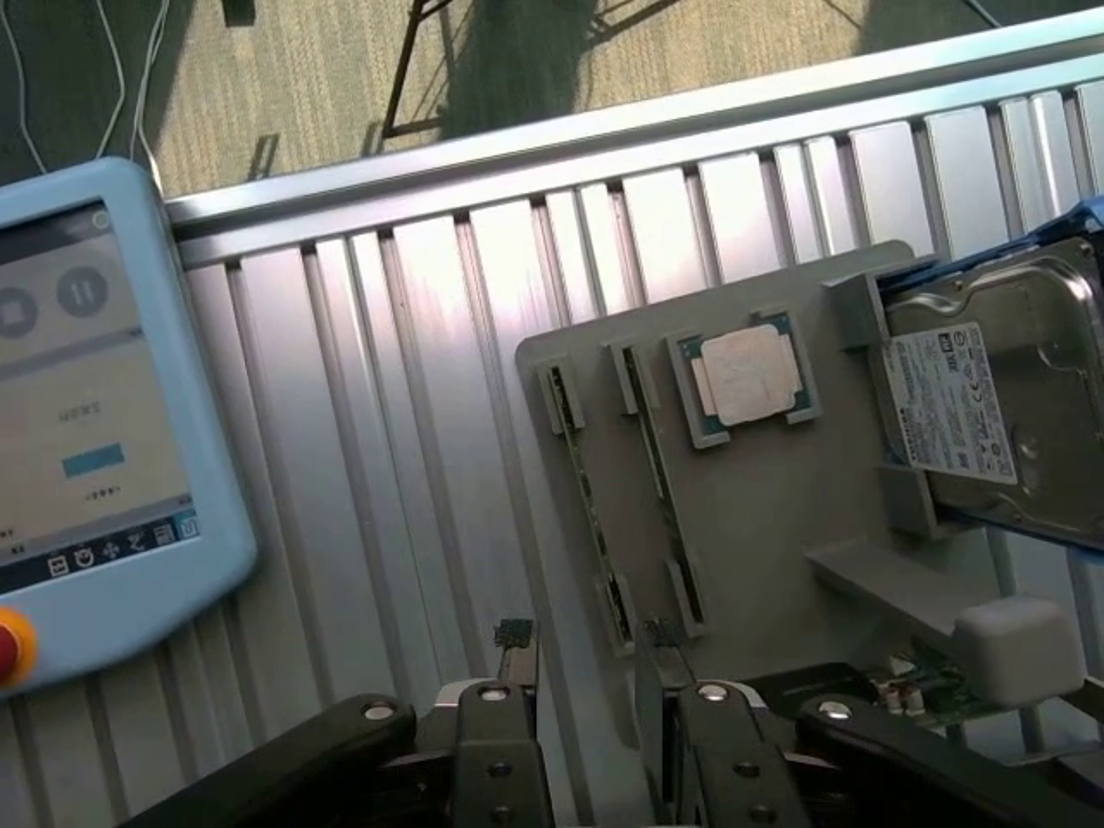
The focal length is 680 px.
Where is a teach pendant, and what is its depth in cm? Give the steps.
Position in the image: (85, 416)
Edge pixels: (129, 161), (129, 656)
Span in pixels = 656 - 161 = 495 px
Real span ~ 23.2 cm
Distance from the camera = focal length * real span / span in pixels = 680 * 23.2 / 495 = 31.9 cm
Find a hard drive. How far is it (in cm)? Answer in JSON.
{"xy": [982, 404], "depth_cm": 25.3}
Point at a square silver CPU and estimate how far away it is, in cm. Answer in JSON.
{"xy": [747, 376], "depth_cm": 32.7}
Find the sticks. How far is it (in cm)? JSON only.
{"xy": [587, 499], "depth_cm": 33.0}
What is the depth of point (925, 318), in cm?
27.6
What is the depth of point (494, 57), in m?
1.171
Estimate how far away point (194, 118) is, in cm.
117.7
